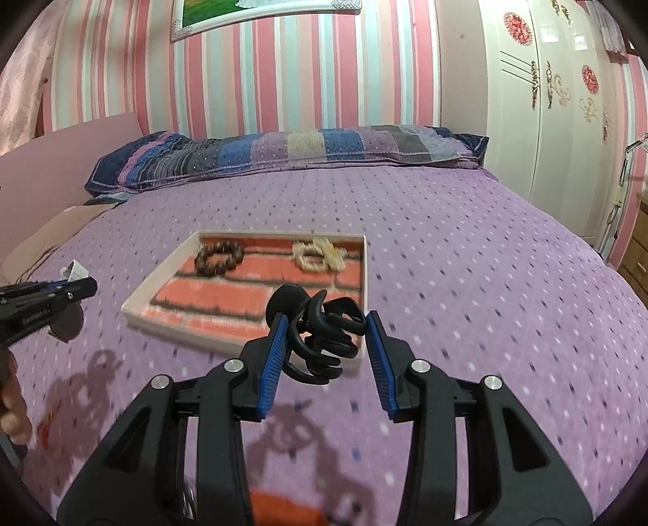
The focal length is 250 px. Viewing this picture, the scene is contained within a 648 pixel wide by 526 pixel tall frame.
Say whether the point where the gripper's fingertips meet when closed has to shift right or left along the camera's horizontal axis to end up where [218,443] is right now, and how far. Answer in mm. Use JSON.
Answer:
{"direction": "left", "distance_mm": 26}

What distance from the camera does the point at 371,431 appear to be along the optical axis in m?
0.179

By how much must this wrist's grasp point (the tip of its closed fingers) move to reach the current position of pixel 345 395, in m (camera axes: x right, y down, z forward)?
(0.021, 0.096, 0.087)

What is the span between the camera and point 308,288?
359 millimetres

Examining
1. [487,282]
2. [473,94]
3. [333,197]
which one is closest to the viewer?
[487,282]

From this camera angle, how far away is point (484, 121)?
926mm

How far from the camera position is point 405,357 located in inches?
3.18

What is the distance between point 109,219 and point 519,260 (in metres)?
1.286

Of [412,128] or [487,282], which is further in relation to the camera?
[412,128]

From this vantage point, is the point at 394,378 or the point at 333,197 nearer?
the point at 394,378

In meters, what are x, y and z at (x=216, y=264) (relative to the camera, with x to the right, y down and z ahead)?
(-0.177, 0.010, 0.392)

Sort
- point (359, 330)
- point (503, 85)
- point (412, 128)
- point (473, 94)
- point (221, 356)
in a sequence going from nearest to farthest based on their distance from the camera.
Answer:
point (359, 330), point (221, 356), point (503, 85), point (473, 94), point (412, 128)

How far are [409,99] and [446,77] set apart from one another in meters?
0.326

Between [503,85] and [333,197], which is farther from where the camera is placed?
[503,85]

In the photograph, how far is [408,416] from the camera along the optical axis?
0.060m

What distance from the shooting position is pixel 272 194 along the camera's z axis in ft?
2.399

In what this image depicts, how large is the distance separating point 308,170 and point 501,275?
2.791ft

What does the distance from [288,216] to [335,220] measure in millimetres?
112

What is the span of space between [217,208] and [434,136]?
117.8cm

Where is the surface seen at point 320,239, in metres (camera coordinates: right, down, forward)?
(-0.004, -0.031, 0.425)

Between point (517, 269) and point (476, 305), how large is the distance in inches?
6.04

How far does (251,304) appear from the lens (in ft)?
1.089

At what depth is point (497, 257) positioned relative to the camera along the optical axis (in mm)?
393

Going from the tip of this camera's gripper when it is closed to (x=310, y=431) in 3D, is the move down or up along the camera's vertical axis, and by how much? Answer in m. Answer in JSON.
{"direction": "down", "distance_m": 0.117}

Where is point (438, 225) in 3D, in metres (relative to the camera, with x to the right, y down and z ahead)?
(0.255, -0.073, 0.514)

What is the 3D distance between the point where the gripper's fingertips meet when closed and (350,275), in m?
0.256

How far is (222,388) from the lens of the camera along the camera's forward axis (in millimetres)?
62
